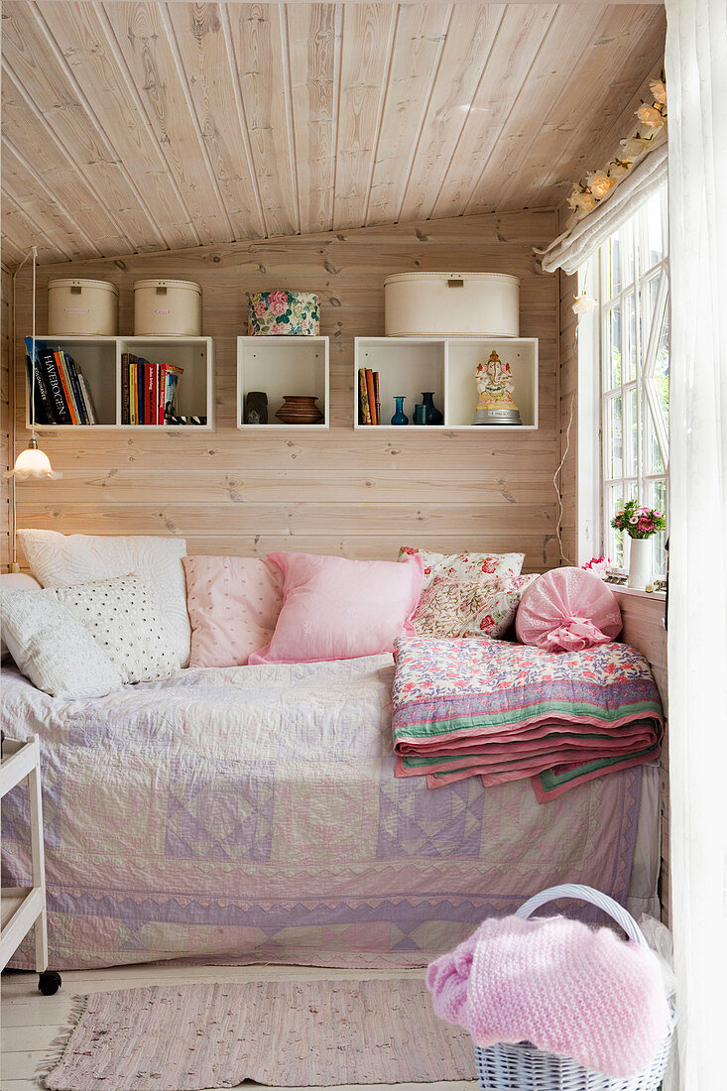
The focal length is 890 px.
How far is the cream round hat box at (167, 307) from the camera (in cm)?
334.2
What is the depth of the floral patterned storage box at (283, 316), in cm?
333.8
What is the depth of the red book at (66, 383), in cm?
332.2
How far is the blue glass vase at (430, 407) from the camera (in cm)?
343.2
